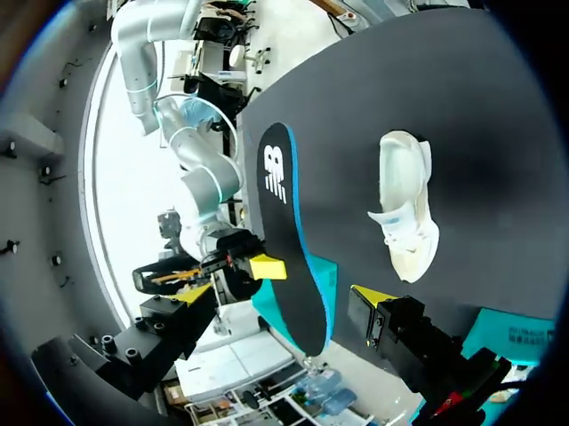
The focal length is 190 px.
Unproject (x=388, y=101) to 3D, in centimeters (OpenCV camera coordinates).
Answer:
(23.1, -25.6, 30.7)

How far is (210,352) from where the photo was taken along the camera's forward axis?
244.5cm

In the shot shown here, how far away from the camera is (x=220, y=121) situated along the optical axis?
2010 mm

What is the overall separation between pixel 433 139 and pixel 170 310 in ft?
1.41

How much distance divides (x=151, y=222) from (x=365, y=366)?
11.252 feet

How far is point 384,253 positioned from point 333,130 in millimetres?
339

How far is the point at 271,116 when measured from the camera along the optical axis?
66.9 centimetres

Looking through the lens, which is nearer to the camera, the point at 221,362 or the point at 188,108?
the point at 188,108

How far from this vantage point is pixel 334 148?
466 millimetres

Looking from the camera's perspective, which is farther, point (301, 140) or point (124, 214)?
point (124, 214)

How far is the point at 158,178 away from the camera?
2434 mm

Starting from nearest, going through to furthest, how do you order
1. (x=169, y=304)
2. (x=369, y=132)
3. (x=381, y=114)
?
(x=169, y=304)
(x=381, y=114)
(x=369, y=132)

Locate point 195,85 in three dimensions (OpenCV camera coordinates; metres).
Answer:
(-0.900, -1.357, 1.417)

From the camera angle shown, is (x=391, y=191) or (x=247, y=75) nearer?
(x=391, y=191)

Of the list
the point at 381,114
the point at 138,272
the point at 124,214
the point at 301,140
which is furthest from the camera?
the point at 124,214

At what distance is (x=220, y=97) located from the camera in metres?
1.75

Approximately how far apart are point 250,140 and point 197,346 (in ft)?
10.76

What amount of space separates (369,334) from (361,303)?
0.02 metres

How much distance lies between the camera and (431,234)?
0.27 m

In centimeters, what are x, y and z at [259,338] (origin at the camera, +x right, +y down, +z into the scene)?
(-43.4, 219.7, 289.1)

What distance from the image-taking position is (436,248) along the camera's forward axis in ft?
0.90

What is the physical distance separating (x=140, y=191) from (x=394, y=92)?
3.18m

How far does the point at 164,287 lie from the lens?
1943 mm
